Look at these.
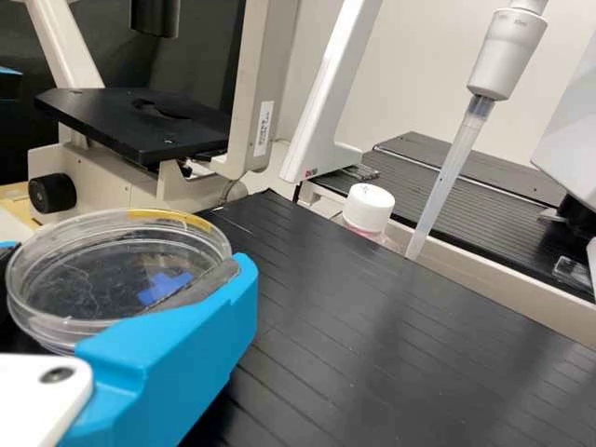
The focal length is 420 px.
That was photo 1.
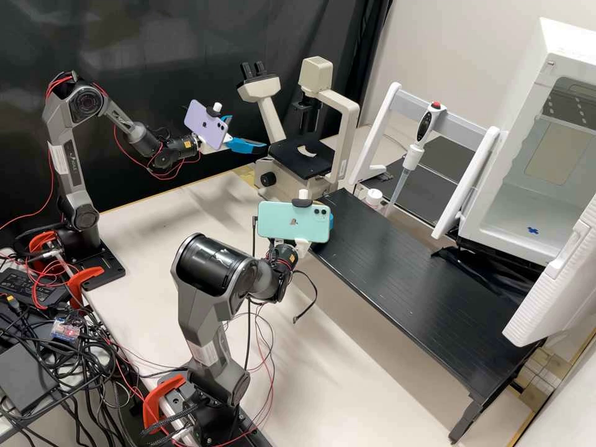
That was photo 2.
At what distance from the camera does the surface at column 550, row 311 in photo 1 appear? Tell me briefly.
Maybe 338 mm.
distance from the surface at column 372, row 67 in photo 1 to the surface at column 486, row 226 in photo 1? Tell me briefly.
Close to 751 mm.
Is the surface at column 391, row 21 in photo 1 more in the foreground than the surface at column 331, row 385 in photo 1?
No
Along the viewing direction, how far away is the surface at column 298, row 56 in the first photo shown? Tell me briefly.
Somewhere near 1182 mm.
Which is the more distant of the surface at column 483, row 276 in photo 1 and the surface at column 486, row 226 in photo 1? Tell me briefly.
The surface at column 486, row 226 in photo 1 is deeper.
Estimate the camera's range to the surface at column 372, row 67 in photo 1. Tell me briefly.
It's roughly 1070 mm from the lens.
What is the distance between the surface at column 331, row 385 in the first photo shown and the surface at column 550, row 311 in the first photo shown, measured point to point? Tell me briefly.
Around 249 mm.
